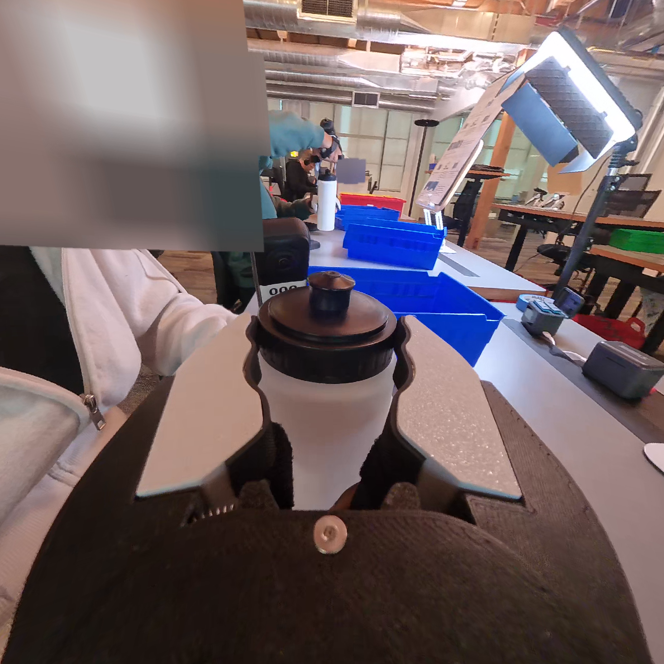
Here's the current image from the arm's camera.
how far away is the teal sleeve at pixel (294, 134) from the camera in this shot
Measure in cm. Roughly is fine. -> around 63 cm
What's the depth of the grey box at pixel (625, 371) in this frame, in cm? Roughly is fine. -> around 42 cm
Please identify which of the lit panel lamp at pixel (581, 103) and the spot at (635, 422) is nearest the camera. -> the spot at (635, 422)
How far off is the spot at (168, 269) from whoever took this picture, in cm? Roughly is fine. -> around 300 cm
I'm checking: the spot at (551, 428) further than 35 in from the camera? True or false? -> false
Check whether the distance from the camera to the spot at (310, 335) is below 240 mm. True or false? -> true
